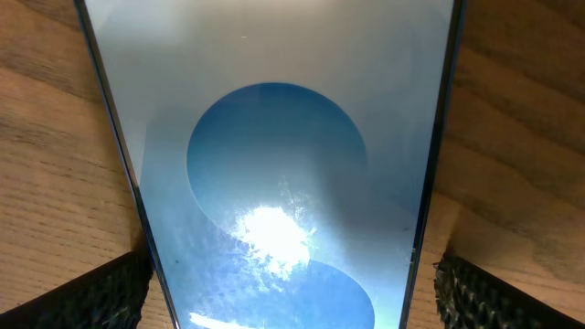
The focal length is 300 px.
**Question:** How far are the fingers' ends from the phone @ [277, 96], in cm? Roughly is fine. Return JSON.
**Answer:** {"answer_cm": 6}

